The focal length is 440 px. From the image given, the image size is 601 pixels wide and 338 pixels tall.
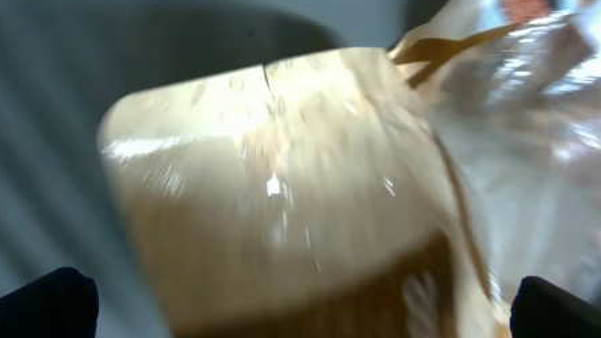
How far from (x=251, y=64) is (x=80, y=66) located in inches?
2.04

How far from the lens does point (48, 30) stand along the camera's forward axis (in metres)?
0.13

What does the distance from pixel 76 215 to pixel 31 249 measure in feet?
0.05

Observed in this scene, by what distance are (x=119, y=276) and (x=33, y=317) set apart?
0.212 feet

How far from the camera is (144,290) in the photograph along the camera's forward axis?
0.14m

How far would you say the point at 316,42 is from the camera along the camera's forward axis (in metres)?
0.15

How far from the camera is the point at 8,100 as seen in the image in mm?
128

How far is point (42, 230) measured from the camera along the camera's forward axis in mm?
136

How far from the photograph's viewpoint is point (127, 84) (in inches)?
5.31

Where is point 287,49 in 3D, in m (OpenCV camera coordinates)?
(-0.004, -0.040, 0.145)

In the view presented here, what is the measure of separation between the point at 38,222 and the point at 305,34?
0.10 metres

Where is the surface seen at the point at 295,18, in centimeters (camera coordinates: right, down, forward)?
(-0.2, -5.1, 14.5)

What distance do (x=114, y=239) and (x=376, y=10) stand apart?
4.60 inches

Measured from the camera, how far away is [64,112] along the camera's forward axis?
5.17 inches

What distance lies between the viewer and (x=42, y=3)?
0.13 meters

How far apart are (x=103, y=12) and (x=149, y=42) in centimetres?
1.6

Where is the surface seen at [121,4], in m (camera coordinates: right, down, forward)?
(-0.055, -0.050, 0.131)

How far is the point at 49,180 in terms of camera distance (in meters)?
0.13
